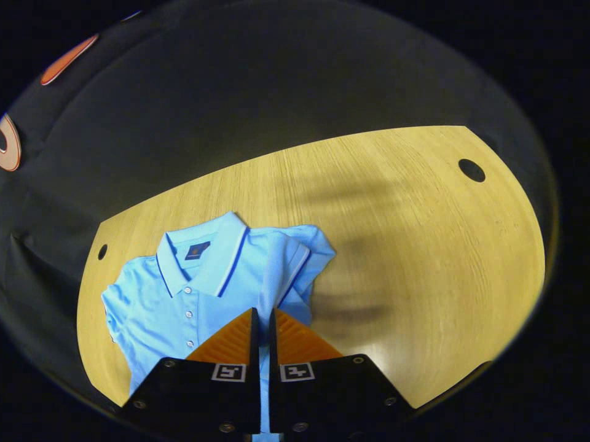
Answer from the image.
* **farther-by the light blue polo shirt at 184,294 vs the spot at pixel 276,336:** 0.117 m
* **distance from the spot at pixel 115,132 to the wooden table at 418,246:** 0.438 m
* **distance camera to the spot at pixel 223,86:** 0.173 m
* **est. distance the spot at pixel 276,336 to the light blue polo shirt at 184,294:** 0.182 m
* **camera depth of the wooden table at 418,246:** 0.189 m
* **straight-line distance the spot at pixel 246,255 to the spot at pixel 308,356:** 0.170 m
